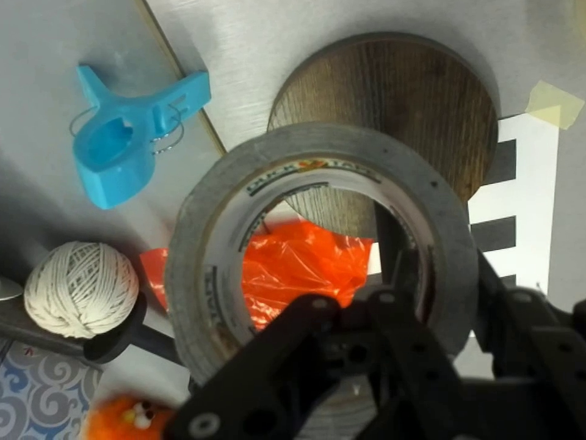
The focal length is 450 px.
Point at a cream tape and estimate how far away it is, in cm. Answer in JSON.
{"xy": [555, 106], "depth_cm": 32.6}
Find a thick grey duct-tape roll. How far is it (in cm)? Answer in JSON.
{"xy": [311, 154], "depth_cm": 14.5}
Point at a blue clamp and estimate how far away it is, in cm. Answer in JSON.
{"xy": [134, 121], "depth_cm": 24.5}
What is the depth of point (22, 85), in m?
0.30
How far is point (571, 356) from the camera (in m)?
0.09
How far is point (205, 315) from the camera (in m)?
0.15
